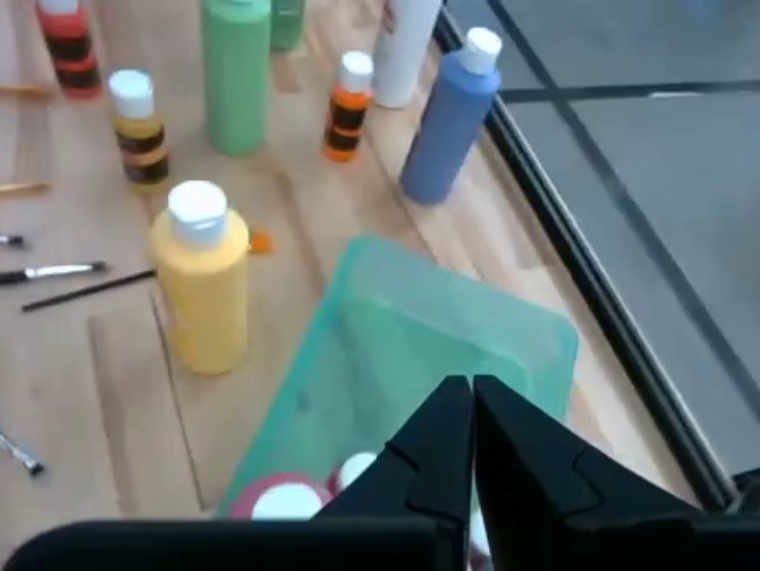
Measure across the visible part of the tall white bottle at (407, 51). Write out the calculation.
Real size ≈ 4.8 cm
Opposite edges: (376, 42), (425, 57)
Size in the image = sqrt((425 - 376)^2 + (57 - 42)^2) = 51 px
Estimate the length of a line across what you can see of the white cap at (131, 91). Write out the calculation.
Real size ≈ 3.3 cm
Opposite edges: (131, 70), (131, 118)
Size in the image = 118 - 70 = 48 px
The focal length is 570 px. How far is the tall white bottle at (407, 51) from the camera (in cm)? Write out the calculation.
Depth = focal length * real size / size in the image = 570 * 4.8 / 51 = 53.6 cm
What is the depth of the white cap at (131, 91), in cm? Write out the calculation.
Depth = focal length * real size / size in the image = 570 * 3.3 / 48 = 39.2 cm
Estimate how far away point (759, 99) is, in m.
2.622
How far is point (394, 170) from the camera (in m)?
0.550
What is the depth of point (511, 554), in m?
0.081
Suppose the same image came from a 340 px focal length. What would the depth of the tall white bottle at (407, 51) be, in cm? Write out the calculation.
Depth = focal length * real size / size in the image = 340 * 4.8 / 51 = 32.0 cm
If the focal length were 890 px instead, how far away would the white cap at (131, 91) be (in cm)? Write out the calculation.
Depth = focal length * real size / size in the image = 890 * 3.3 / 48 = 61.2 cm
